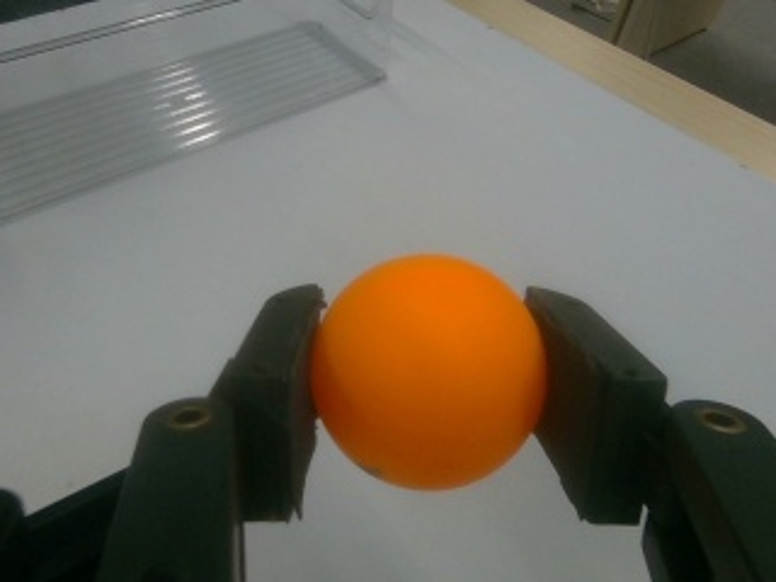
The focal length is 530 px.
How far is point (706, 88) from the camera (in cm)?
164.5
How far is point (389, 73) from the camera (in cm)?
34.3
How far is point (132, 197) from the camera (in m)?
0.264
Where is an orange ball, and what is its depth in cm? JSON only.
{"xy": [428, 347], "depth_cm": 7.4}
